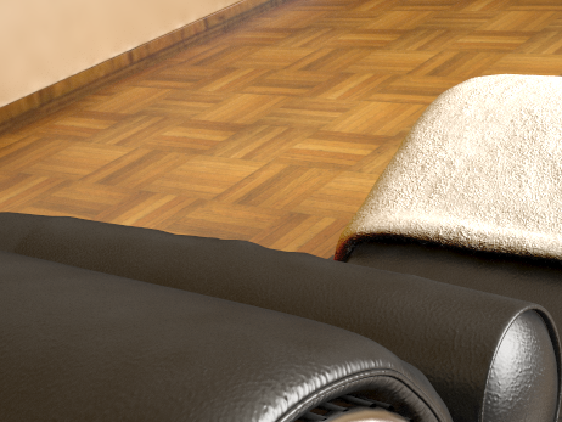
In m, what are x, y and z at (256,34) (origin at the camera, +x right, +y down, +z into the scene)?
(-0.10, -0.74, 4.45)

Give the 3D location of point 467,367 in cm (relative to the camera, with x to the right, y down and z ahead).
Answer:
(12, 10, 70)

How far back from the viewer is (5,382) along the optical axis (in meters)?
0.56

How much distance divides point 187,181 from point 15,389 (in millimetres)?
2466

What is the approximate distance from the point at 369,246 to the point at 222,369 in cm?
105

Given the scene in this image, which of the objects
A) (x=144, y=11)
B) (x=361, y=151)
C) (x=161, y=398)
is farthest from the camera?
(x=144, y=11)

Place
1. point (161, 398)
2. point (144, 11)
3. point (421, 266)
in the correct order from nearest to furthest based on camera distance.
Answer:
point (161, 398) < point (421, 266) < point (144, 11)

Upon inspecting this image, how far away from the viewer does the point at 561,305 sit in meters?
1.36

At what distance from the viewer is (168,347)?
55 cm

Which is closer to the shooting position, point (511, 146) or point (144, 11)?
point (511, 146)

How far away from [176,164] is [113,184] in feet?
0.64

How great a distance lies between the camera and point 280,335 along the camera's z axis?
567mm

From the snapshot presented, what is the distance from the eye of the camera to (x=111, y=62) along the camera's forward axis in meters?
4.07

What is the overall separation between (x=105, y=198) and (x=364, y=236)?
1.56 m

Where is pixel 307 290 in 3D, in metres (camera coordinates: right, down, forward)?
(0.02, 0.06, 0.79)

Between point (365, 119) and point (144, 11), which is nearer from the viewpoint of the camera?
point (365, 119)

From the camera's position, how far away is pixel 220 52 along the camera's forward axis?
4.26 metres

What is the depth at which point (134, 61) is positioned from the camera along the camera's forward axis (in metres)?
4.17

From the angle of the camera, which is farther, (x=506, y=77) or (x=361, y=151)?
(x=361, y=151)

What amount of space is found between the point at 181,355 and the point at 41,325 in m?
0.10

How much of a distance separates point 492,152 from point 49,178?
1930 mm

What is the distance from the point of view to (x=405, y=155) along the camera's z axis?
65.0 inches

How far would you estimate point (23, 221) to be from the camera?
1.01 meters
